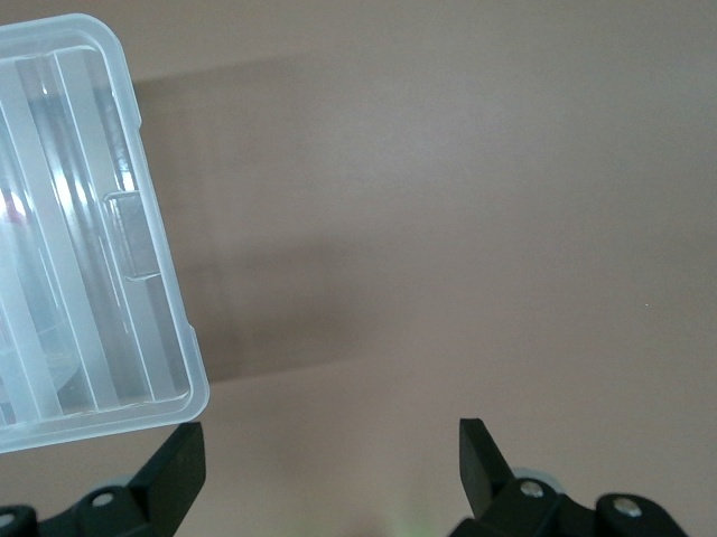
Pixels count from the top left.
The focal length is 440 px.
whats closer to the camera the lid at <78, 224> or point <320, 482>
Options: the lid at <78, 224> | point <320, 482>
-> the lid at <78, 224>
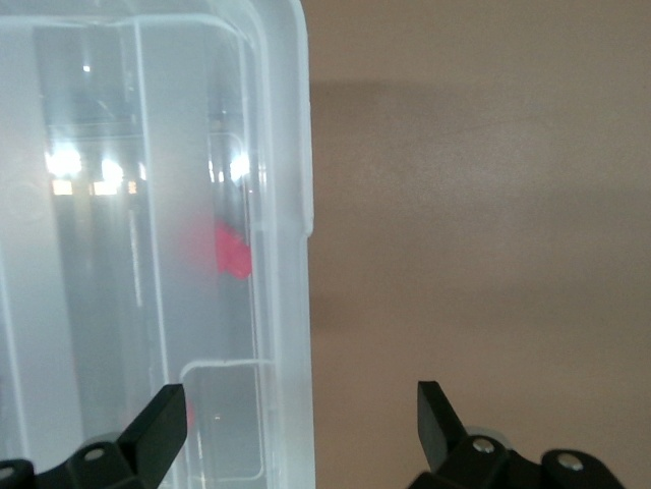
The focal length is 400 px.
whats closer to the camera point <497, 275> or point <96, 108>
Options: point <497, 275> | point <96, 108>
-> point <96, 108>
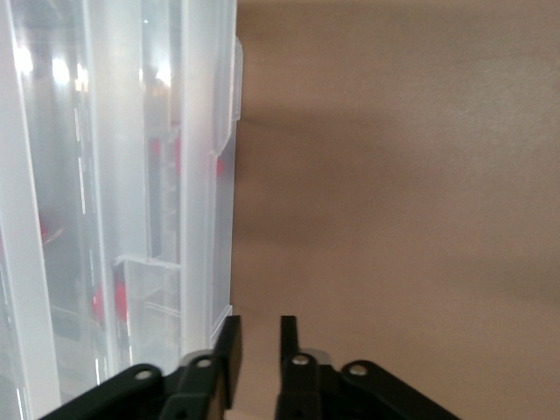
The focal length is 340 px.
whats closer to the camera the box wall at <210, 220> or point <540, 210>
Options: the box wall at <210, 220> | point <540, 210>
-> the box wall at <210, 220>
